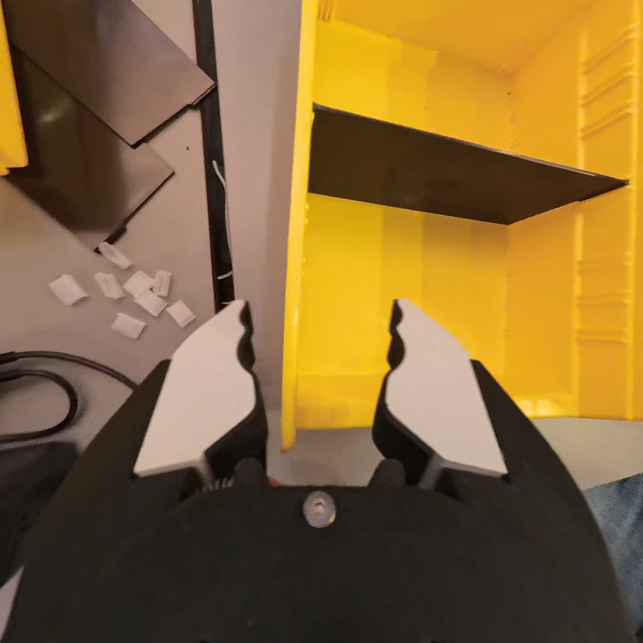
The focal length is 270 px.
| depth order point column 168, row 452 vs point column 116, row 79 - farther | point column 116, row 79 |
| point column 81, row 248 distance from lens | 17.1 cm |
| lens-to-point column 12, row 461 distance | 14.1 cm |
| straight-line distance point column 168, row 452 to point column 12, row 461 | 15.6 cm |
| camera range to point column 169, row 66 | 18.3 cm |
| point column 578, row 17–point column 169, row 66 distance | 28.8 cm |
